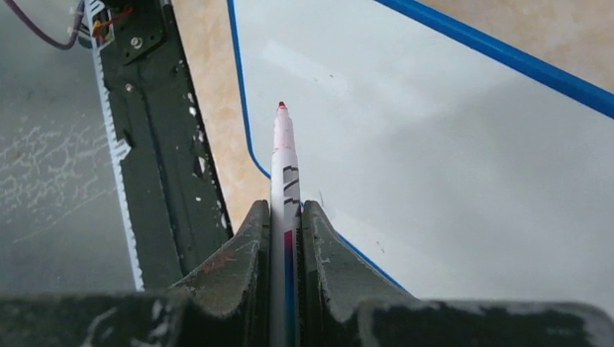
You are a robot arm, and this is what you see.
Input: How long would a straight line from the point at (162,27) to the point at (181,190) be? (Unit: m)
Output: 0.194 m
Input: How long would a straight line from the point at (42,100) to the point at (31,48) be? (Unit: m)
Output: 0.092 m
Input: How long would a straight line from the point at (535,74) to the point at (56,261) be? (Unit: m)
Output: 0.547 m
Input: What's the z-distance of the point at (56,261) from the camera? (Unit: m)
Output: 0.514 m
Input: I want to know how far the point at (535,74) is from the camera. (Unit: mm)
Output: 146 mm
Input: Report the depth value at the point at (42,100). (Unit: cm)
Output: 57.0 cm
